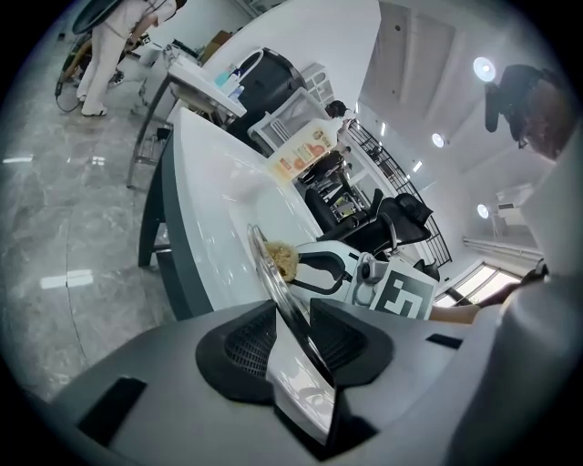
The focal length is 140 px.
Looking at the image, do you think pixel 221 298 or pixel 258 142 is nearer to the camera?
pixel 221 298

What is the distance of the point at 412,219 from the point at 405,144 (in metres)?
6.00

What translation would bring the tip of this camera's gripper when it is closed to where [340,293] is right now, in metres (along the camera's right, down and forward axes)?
(0.054, 0.026, 0.051)

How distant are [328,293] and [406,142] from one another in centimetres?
696.8

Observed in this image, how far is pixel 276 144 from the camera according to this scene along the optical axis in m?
0.94

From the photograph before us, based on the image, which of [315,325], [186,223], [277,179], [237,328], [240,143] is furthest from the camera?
[277,179]

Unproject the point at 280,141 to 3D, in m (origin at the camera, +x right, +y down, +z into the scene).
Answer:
(-0.087, -0.683, 0.940)

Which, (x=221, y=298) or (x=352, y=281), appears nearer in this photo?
(x=221, y=298)

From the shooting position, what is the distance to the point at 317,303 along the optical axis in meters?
0.10

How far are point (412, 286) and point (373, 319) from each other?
9.1 cm

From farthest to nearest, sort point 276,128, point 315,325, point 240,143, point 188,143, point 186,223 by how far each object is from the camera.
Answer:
point 276,128 → point 240,143 → point 188,143 → point 186,223 → point 315,325

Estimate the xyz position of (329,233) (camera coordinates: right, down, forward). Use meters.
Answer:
(0.106, 0.007, 0.378)

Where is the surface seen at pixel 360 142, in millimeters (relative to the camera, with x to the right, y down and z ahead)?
(2970, -3843, 4998)

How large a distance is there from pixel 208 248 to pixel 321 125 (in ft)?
1.33

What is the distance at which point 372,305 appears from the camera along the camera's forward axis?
12.4 cm

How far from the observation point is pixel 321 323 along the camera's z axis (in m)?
0.09

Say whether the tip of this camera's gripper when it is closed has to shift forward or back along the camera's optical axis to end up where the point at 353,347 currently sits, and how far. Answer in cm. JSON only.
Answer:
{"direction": "back", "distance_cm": 4.9}

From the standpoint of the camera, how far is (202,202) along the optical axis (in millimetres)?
135

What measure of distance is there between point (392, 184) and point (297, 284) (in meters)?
6.41

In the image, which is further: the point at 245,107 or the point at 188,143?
the point at 245,107

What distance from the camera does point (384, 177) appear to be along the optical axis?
15.312 feet

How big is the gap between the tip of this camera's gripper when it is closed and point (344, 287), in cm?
8.3

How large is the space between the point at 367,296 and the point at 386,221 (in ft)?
1.67

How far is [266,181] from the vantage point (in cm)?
38.0

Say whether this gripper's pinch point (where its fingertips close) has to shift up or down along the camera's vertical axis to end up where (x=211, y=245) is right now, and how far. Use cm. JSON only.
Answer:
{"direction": "up", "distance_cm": 4.0}

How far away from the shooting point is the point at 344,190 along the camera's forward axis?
3.316ft

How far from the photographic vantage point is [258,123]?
34.03 inches
